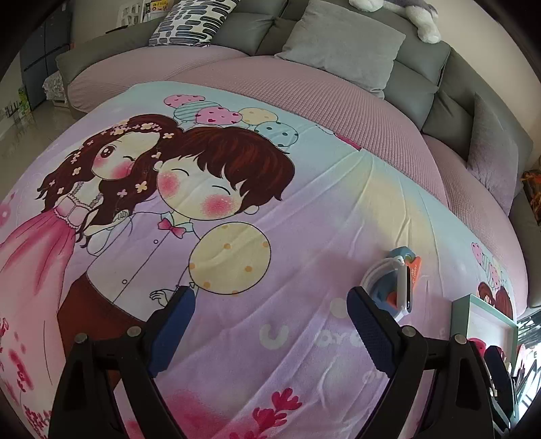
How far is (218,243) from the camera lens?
16.6 cm

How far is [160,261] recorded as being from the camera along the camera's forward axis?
147 mm

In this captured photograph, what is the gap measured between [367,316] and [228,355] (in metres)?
0.095

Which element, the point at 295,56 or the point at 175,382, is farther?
the point at 295,56

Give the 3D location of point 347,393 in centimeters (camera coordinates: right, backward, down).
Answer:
(6.2, -12.0, 12.9)

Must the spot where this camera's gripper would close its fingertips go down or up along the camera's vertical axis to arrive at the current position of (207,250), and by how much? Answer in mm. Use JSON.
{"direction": "up", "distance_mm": 21}

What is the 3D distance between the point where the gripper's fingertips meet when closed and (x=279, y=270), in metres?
0.035

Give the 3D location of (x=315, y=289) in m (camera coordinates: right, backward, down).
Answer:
(0.038, -0.162, 0.046)

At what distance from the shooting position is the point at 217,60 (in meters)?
0.470

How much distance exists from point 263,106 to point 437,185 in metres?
0.402

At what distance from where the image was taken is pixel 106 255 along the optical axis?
135 mm

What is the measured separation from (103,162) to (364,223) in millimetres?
303

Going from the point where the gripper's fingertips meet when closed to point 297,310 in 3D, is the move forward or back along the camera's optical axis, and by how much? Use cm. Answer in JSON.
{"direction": "forward", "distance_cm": 2.1}

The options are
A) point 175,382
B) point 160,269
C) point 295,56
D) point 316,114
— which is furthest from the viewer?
point 295,56

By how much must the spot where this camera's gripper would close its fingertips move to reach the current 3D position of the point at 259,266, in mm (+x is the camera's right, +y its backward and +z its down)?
(-8, -32, -8)

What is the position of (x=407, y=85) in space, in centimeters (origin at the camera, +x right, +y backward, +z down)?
(55.4, -53.4, -59.0)

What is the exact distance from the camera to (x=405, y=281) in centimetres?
13.2

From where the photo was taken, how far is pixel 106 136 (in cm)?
19.0

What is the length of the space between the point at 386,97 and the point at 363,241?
74.8 cm

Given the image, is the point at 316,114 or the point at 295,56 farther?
the point at 295,56

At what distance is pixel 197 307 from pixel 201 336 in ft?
0.070

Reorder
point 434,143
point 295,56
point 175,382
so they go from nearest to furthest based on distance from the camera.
point 175,382 → point 295,56 → point 434,143

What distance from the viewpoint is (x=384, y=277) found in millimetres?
163

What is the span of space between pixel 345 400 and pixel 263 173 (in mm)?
225

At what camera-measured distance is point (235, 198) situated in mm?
186

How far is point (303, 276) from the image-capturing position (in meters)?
0.166

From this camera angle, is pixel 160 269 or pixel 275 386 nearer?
pixel 275 386
